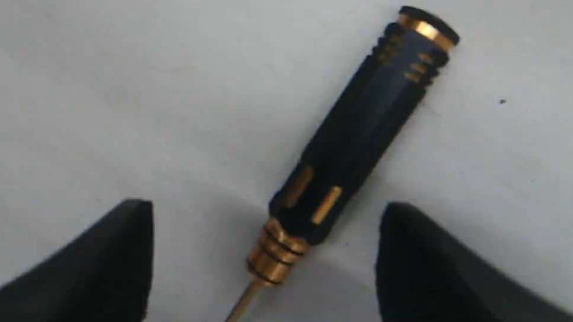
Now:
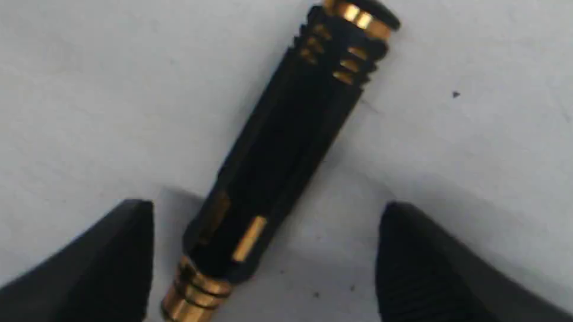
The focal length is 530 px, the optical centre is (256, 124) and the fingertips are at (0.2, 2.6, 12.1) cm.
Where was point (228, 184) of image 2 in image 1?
[313, 158]
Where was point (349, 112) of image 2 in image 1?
[415, 107]
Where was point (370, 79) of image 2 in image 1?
[432, 83]
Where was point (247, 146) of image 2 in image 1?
[330, 129]
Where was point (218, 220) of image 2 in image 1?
[302, 187]
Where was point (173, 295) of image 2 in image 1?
[258, 251]
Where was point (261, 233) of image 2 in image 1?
[336, 202]
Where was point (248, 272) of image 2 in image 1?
[322, 235]
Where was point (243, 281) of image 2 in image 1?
[318, 243]
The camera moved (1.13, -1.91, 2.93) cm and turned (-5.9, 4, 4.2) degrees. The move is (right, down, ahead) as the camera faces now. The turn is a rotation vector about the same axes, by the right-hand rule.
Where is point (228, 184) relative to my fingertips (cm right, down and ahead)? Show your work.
Same point in image 1: (313, 158)
Lens distortion: small
Without the rotation = (313, 158) rotated by (5.9, -4, -4.2) degrees = (276, 100)
Shift in y = 100 − 184 = -84 px
Pixels from centre = 100 − 124 = -24 px
Depth = (focal length × move down − pixels from centre × move ahead) / shift = (530 × (-1.91) − (-24) × 2.93) / (-84) = (-1012.3 − (-70.32)) / (-84) = -941.98 / (-84) = 11.2 cm
Right of the camera = (x − centre x) × depth / focal length = (228 − 256) × 11.2 / 530 = -0.6 cm
Down from the camera = (y − centre y) × depth / focal length = (184 − 124) × 11.2 / 530 = 1.3 cm
Offset = (right, down, depth) − fingertips = (-0.6, 1.3, 11.2) − (0.2, 2.6, 12.1) = (-0.8, -1.3, -0.9) cm
Would the fingertips close on that exact spot? maybe
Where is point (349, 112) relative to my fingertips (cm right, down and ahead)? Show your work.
Same point in image 1: (415, 107)
Lens distortion: small
Without the rotation = (415, 107) rotated by (5.9, -4, -4.2) degrees = (373, 43)
Shift in y = 43 − 112 = -69 px
Pixels from centre = 43 − 124 = -81 px
Depth = (focal length × move down − pixels from centre × move ahead) / shift = (530 × (-1.91) − (-81) × 2.93) / (-69) = (-1012.3 − (-237.33)) / (-69) = -774.97 / (-69) = 11.2 cm
Right of the camera = (x − centre x) × depth / focal length = (349 − 256) × 11.2 / 530 = 2.0 cm
Down from the camera = (y − centre y) × depth / focal length = (112 − 124) × 11.2 / 530 = -0.3 cm
Offset = (right, down, depth) − fingertips = (2.0, -0.3, 11.2) − (0.2, 2.6, 12.1) = (1.8, -2.9, -0.9) cm
Would the fingertips close on that exact spot? no
